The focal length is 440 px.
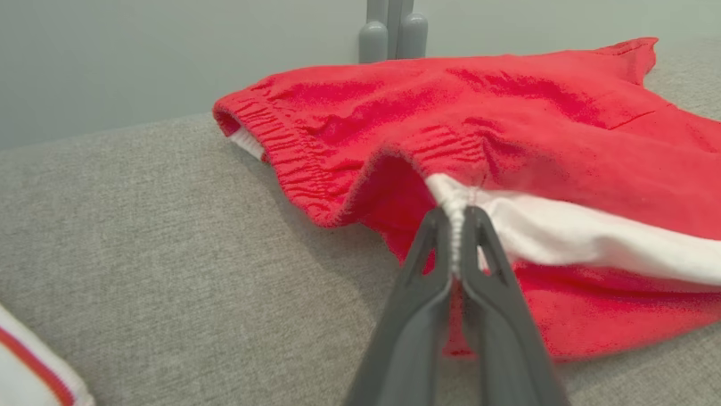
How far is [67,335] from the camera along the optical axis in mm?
148

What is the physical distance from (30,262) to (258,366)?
0.288 ft

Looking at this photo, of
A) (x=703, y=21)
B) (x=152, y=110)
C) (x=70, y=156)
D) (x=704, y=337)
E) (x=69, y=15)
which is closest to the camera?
(x=704, y=337)

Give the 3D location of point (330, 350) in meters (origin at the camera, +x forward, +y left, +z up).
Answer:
(0.149, 0.010, -0.049)

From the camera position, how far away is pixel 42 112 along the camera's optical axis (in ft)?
1.500

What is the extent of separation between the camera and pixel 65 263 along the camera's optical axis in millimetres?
167

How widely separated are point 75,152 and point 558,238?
0.204m

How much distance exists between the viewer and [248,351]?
14.7 centimetres

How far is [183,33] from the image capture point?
1.491 feet

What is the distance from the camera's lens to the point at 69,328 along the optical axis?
15.0 centimetres

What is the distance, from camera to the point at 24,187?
0.191 m

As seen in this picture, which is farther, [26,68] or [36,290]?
[26,68]

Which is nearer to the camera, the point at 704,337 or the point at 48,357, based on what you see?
the point at 48,357

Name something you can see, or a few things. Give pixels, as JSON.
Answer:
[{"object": "garment", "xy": [584, 132]}, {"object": "white stripe starts", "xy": [456, 216]}]

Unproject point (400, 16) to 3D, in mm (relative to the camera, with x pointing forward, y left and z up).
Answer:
(535, -50, 233)

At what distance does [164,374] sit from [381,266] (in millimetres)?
78

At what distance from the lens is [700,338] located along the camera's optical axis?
5.95 inches

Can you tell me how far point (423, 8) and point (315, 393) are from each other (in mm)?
521
